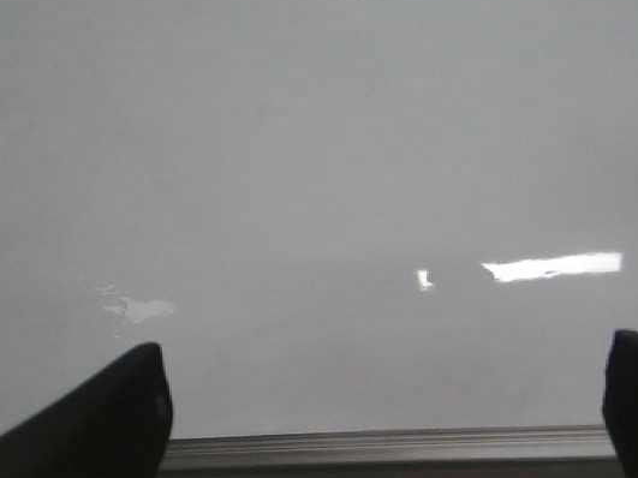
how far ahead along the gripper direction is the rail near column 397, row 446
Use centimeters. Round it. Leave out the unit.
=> 18
